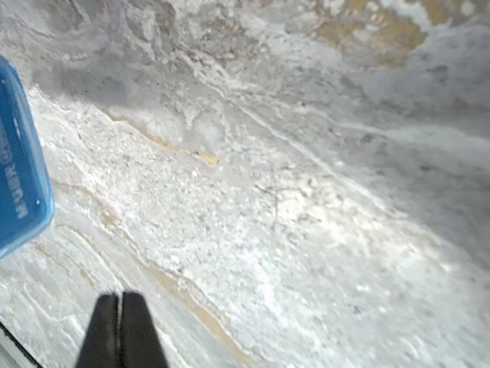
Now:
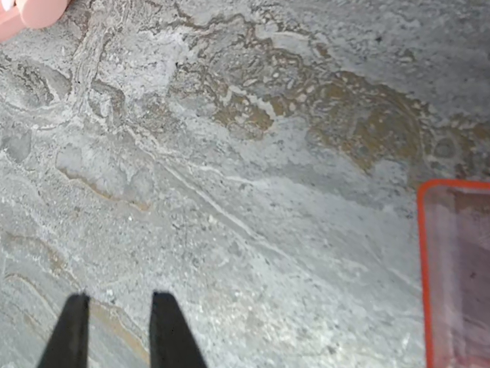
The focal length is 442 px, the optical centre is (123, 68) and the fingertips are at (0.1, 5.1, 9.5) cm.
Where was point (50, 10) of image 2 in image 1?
out of view
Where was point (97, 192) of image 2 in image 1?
[149, 138]
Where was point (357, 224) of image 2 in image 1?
out of view
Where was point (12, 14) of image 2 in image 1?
out of view
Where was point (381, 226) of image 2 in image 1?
out of view
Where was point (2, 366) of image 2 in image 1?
[64, 316]
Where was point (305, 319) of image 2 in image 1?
[484, 342]
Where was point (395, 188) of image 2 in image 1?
out of view
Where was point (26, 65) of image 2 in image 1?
out of view
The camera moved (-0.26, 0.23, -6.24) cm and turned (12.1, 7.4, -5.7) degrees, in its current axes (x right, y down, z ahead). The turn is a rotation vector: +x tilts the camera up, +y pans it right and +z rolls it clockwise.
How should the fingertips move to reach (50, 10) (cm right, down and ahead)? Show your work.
Match in image 1: out of view, so can't triangulate
Depth by eye: about 23.2 cm
Right of the camera: about -3.8 cm
Down from the camera: about -2.8 cm
Offset = (right, down, depth) - fingertips = (-3.8, -2.8, 23.2) - (0.1, 5.1, 9.5) = (-3.9, -7.9, 13.7) cm
If I closed now, would that point be between the fingertips? no
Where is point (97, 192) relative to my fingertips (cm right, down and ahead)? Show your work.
Match in image 1: (149, 138)
Lens distortion: small, but non-square pixels can throw off triangulation
Depth by eye: about 22.8 cm
Right of the camera: about -1.4 cm
Down from the camera: about 6.0 cm
Offset = (right, down, depth) - fingertips = (-1.4, 6.0, 22.8) - (0.1, 5.1, 9.5) = (-1.5, 0.9, 13.3) cm
If I closed now, would that point be between the fingertips? no
